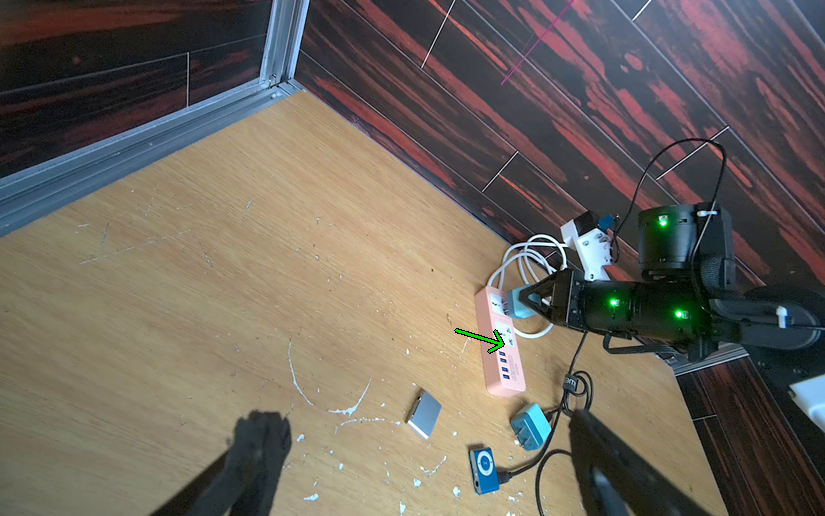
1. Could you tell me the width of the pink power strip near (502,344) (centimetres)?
5.7cm
